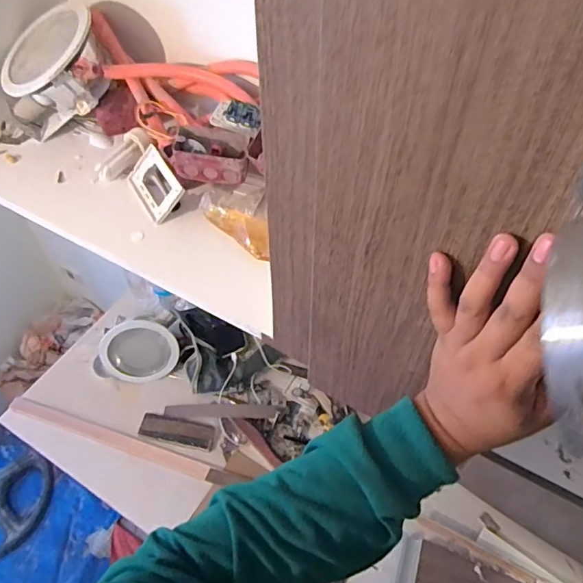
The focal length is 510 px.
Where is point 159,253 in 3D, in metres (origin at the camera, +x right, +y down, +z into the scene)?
(-0.189, -0.054, 0.720)

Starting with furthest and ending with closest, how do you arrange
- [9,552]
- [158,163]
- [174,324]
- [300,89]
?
1. [9,552]
2. [174,324]
3. [158,163]
4. [300,89]

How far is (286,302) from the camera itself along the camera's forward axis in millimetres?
533

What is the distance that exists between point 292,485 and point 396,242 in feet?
0.649

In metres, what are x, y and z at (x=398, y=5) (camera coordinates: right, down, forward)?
(0.052, -0.140, 0.252)

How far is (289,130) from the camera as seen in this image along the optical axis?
37.2cm

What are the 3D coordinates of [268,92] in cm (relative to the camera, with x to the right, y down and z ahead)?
(-1.6, -14.1, 36.0)

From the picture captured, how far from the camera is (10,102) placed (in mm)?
826

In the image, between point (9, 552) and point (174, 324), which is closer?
point (174, 324)

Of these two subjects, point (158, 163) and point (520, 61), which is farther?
point (158, 163)

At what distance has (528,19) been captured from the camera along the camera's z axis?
0.228 m

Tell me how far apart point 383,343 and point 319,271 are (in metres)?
0.090

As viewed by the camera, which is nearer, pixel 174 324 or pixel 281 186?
pixel 281 186

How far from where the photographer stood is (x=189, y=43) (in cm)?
103.8

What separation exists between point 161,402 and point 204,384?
0.115 metres

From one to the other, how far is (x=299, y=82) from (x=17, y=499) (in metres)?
2.099

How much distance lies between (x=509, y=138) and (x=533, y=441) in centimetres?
38.7

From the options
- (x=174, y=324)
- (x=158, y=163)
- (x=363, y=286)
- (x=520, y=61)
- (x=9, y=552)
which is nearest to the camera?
(x=520, y=61)

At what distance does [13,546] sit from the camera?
1.815 meters

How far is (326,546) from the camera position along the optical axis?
1.206ft

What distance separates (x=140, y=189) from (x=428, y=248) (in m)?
0.538

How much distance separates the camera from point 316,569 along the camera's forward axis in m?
0.367

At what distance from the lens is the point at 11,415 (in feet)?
3.918
